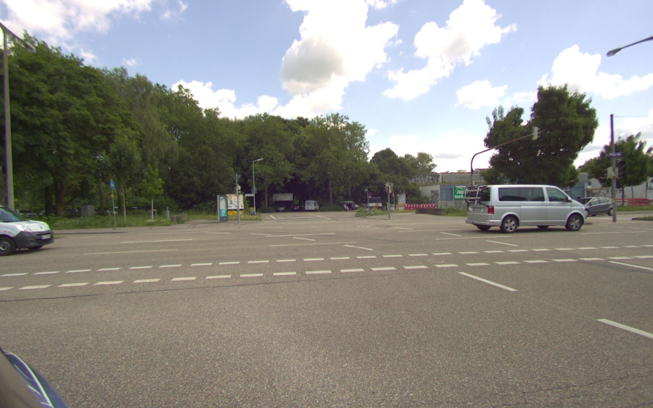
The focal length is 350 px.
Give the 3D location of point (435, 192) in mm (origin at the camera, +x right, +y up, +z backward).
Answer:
(18113, 1868, -59496)

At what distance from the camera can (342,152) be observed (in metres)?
59.7

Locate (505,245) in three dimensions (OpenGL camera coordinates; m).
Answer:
(5.27, -1.20, -10.56)

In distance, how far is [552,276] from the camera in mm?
6444

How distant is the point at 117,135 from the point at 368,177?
40038mm

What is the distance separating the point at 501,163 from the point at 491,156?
9.22m

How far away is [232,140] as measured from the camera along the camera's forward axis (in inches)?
2230

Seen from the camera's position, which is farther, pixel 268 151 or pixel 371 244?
pixel 268 151

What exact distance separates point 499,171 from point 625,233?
3206 centimetres

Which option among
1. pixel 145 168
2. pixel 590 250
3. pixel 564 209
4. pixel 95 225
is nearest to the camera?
pixel 590 250

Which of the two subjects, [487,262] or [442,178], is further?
[442,178]

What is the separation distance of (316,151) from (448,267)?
5568cm

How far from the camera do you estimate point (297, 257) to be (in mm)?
9302

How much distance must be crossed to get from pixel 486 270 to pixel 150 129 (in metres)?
42.2

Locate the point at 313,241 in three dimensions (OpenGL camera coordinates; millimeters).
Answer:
(-502, -1339, -12994)

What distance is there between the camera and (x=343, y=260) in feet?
28.2

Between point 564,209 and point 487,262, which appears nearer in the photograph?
point 487,262

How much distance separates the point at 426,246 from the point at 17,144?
2846 cm

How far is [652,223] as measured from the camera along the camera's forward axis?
58.0 ft

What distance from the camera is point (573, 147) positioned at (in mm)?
32448

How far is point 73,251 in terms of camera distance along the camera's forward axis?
11749mm

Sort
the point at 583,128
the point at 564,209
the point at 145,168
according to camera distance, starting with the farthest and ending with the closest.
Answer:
the point at 145,168 > the point at 583,128 > the point at 564,209

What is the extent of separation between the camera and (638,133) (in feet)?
124
